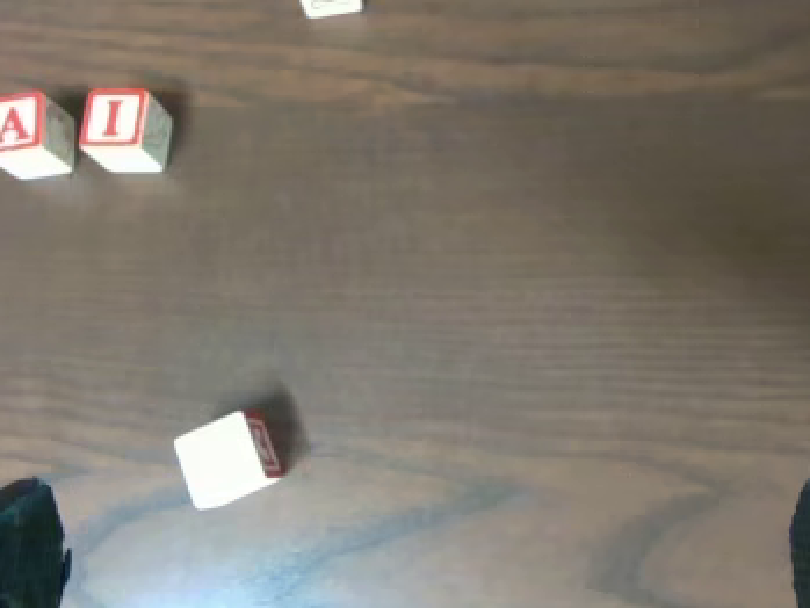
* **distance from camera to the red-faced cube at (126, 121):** 34.9 cm
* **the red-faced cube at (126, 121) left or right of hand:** left
